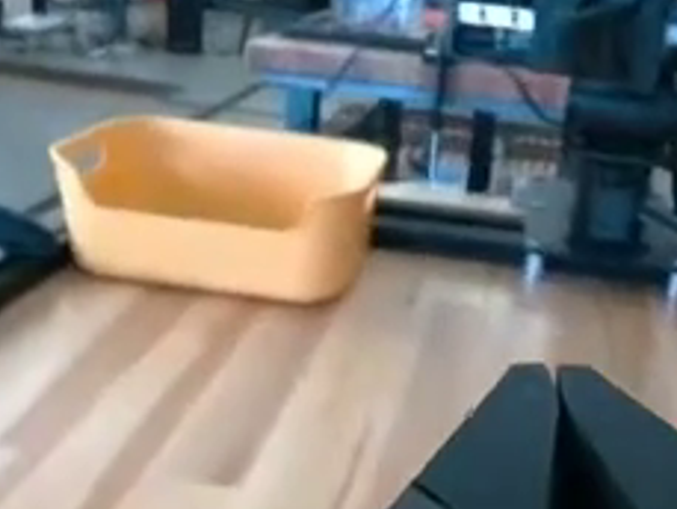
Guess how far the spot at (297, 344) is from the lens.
56.7 cm.
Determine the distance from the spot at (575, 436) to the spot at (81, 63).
504.3 cm.
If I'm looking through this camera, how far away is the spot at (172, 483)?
43.0 cm.
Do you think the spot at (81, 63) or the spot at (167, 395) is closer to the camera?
The spot at (167, 395).
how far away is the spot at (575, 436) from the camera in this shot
8.5 cm.
